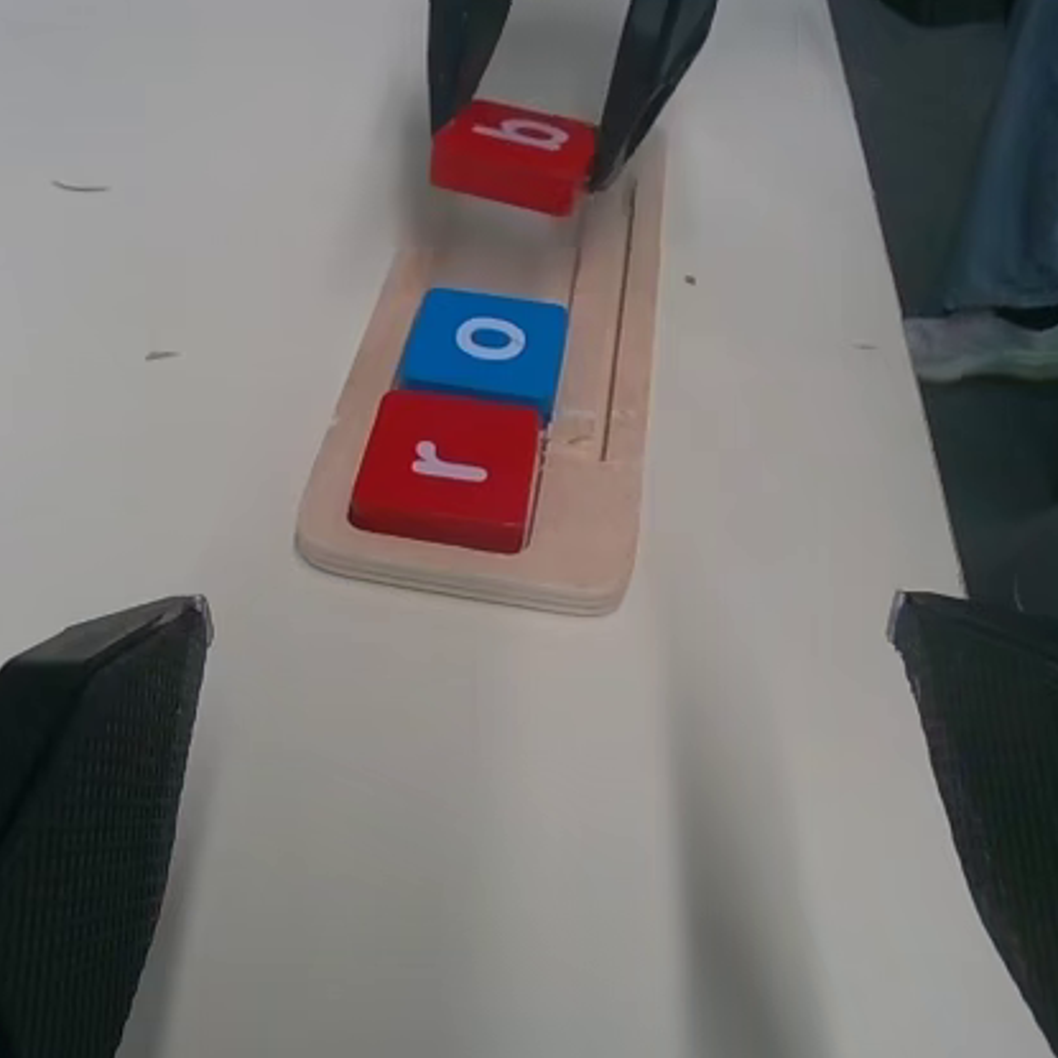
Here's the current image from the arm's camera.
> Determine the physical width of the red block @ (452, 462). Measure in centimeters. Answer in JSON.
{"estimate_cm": 3.2}
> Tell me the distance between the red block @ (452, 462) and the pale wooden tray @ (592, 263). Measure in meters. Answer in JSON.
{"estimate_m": 0.081}
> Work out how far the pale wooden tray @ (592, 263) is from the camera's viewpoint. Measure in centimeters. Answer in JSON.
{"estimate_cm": 24.0}
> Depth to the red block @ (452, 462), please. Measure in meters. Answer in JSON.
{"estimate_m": 0.186}
